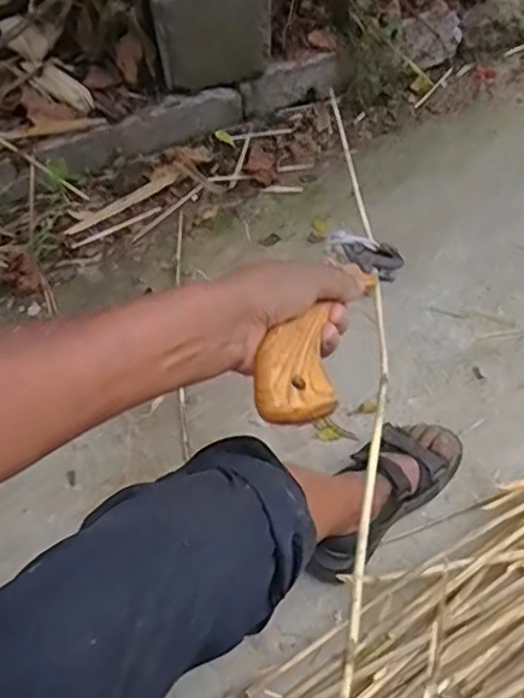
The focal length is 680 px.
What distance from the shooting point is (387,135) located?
145.4 centimetres

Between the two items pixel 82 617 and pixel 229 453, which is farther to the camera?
pixel 229 453

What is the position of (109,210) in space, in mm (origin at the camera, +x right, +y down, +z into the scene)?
(-290, -263, 1295)

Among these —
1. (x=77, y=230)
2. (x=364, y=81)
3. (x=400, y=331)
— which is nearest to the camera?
(x=400, y=331)

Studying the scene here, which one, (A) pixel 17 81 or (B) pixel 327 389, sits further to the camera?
(A) pixel 17 81

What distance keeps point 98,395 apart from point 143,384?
0.096ft

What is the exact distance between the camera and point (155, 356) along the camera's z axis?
408mm

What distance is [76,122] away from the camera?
129.9 centimetres

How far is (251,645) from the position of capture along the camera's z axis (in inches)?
32.31

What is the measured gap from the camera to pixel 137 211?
1.30 meters

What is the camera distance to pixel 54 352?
0.38m

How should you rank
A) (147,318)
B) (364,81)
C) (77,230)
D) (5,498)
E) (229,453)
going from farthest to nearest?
(364,81), (77,230), (5,498), (229,453), (147,318)

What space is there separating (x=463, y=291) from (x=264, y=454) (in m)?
0.71

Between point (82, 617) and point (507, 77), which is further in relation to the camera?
point (507, 77)

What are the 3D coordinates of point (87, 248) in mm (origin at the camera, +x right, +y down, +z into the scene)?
(-318, -183, 1246)

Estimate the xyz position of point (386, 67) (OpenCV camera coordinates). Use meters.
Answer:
(0.267, -0.604, 1.464)

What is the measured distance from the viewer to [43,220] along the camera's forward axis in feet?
4.20

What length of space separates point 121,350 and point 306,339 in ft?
0.40

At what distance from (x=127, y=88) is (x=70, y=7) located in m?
0.17

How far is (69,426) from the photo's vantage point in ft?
1.27

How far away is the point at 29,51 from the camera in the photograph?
131.7 cm

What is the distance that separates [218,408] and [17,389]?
68.4 centimetres

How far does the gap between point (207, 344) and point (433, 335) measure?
76.3 centimetres
